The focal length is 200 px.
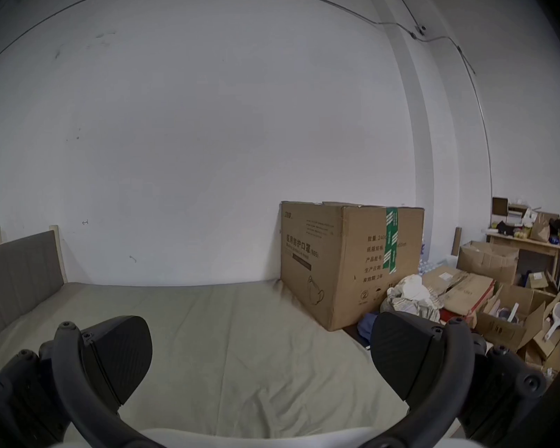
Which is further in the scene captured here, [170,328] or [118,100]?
[118,100]

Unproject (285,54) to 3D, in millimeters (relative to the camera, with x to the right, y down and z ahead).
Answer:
(69, -1232, 1096)

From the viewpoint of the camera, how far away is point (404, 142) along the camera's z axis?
1.598 metres

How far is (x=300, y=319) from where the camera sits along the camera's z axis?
2.614 feet

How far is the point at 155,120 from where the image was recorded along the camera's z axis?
0.897m

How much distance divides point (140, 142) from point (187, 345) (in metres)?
1.074

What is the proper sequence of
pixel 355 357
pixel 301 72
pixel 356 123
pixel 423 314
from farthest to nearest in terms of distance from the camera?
pixel 356 123 > pixel 301 72 > pixel 423 314 > pixel 355 357

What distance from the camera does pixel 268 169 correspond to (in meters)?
1.170

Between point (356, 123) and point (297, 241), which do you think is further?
point (356, 123)

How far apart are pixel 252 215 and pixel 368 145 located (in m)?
1.086

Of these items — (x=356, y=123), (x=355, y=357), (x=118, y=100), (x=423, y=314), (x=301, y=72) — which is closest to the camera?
(x=355, y=357)

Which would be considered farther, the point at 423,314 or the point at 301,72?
the point at 301,72

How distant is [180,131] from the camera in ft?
3.158

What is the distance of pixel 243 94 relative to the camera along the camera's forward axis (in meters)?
1.053

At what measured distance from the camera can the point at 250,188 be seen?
114.9 cm

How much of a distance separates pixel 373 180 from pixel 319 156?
1.757 ft

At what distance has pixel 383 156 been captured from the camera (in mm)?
1490

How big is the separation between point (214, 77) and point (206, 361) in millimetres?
1459

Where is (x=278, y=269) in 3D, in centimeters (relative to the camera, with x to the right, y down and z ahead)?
(-0.9, 30.0, 127.9)

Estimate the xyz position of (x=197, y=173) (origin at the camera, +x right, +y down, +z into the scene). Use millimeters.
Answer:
(-464, -285, 1035)

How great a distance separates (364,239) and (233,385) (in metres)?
0.648

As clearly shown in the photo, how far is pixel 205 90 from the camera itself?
0.971 metres

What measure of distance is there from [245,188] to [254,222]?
21.4cm
